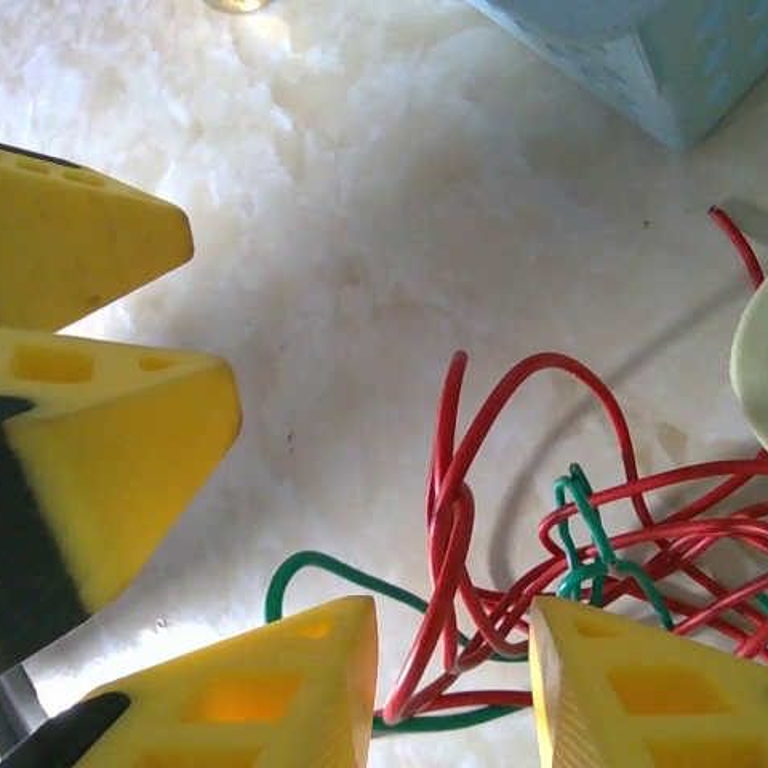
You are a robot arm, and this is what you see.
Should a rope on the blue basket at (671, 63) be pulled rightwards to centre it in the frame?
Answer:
no
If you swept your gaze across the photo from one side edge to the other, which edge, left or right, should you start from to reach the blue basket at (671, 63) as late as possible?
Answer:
left
